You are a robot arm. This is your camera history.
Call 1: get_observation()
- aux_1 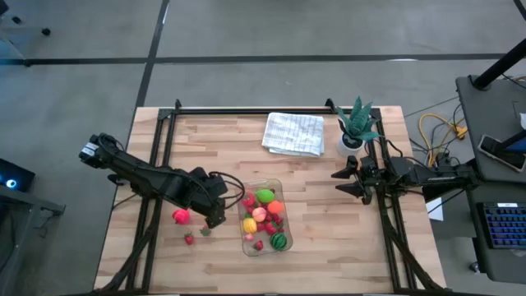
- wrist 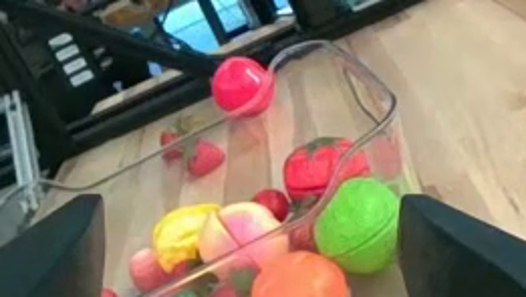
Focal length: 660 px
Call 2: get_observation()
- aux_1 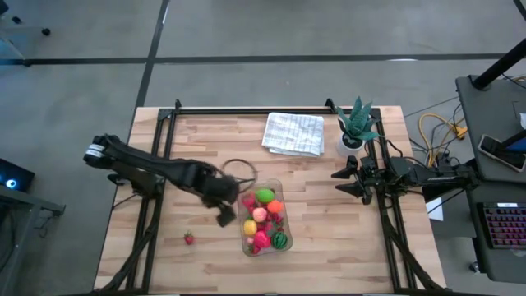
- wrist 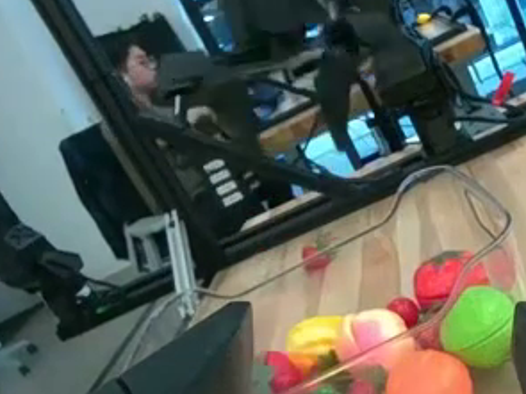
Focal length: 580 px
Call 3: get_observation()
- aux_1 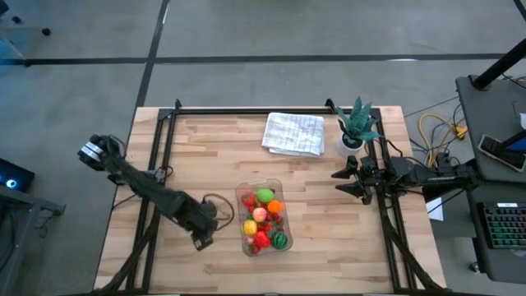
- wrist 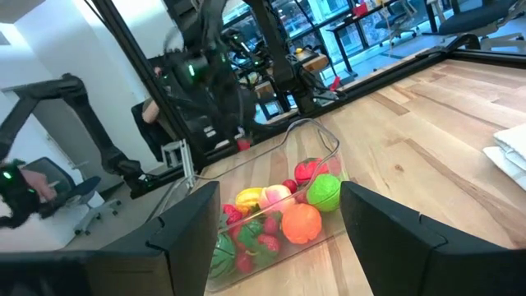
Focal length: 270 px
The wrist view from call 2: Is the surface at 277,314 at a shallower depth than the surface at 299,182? Yes
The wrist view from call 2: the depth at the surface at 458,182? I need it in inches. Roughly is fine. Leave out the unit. 26
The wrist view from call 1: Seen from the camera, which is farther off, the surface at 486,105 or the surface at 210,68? surface at 210,68
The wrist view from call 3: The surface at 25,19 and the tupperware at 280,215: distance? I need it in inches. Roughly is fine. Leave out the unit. 188
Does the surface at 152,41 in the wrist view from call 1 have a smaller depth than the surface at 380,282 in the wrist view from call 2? No
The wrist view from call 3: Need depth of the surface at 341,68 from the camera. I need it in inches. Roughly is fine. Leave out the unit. 141
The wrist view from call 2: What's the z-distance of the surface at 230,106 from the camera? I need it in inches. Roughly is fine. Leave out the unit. 17
